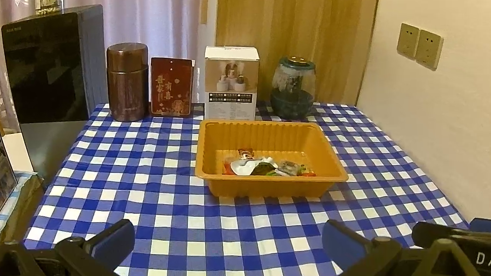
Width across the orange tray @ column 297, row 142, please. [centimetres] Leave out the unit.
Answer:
27.5
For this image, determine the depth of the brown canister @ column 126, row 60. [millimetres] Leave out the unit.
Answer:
663
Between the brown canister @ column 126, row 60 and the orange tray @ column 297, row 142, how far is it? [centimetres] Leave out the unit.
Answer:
46.6
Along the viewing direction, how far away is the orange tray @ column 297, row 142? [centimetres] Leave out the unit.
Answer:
66.2
